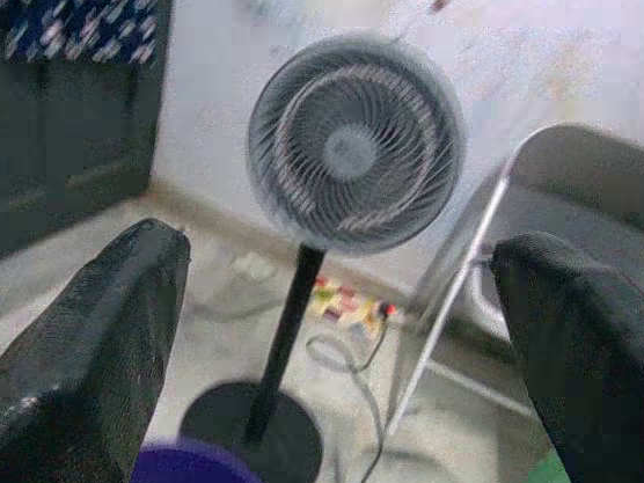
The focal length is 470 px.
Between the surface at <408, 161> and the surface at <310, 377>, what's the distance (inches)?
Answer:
28.1
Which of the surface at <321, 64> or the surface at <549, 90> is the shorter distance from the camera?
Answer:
surface at <321, 64>
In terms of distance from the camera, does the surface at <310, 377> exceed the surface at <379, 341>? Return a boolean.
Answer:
false
